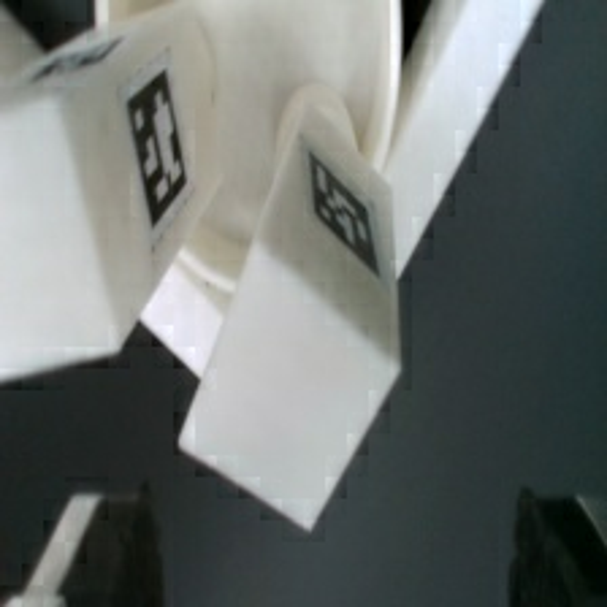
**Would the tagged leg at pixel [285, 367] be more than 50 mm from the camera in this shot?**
Yes

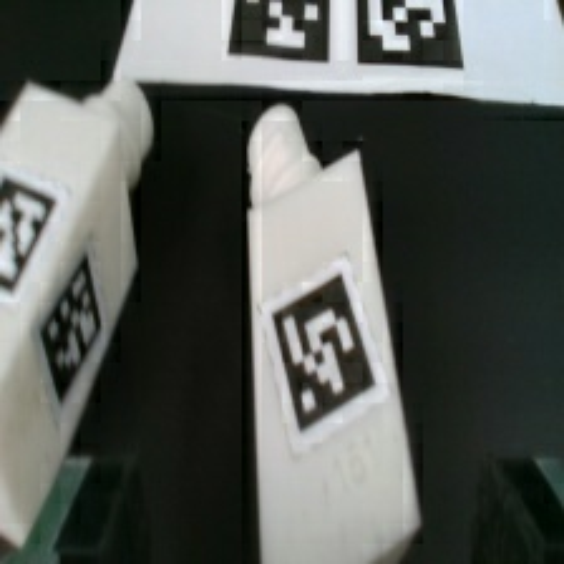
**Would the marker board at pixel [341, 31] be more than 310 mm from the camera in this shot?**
No

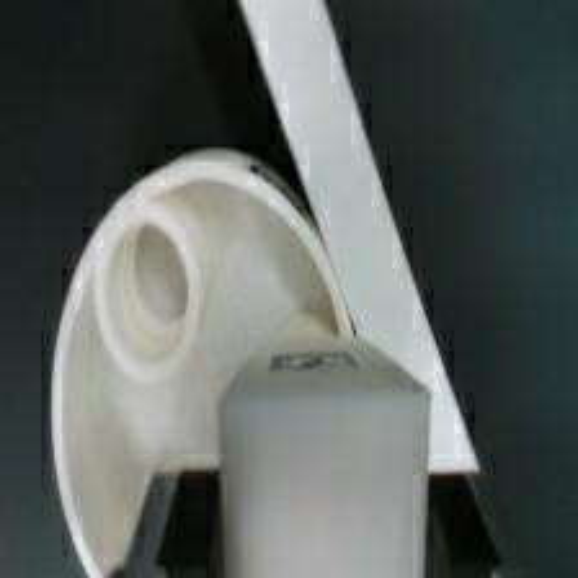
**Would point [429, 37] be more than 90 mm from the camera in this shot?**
Yes

